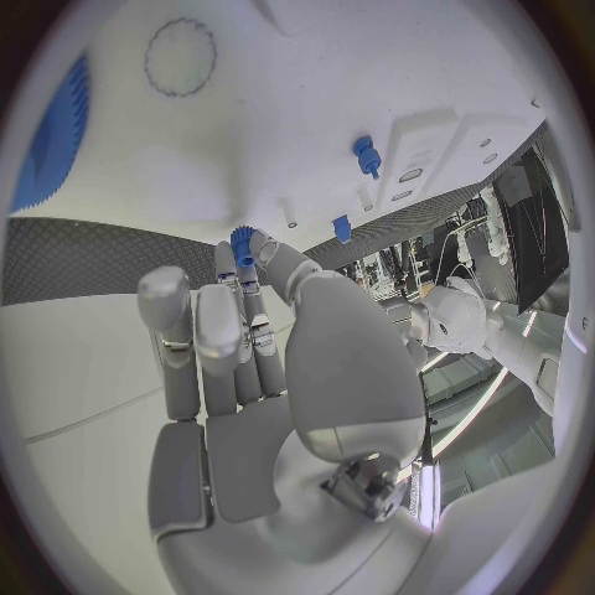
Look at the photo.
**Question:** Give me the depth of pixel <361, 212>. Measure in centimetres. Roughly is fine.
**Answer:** 19

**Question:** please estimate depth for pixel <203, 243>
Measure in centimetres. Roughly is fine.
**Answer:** 14

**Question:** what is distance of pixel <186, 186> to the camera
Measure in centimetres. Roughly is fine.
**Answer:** 7

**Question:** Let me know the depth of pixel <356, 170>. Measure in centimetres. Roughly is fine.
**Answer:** 11

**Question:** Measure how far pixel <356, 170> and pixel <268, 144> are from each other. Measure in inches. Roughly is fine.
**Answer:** 3

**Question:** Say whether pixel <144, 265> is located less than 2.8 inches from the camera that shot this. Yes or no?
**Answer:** No.

